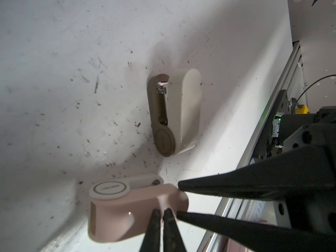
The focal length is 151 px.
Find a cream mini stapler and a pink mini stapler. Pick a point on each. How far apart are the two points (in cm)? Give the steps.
Cream mini stapler: pixel (177, 110), depth: about 10.9 cm
Pink mini stapler: pixel (133, 208), depth: about 9.0 cm
Difference in the image plane: about 6.3 cm
Depth difference = 10.9 - 9.0 = 1.9 cm
Distance = sqrt(difference in the image plane^2 + depth difference^2) = sqrt(6.3^2 + 1.9^2) = 6.6 cm
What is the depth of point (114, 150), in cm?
11.5
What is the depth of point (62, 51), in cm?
9.1
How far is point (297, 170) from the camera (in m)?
0.076
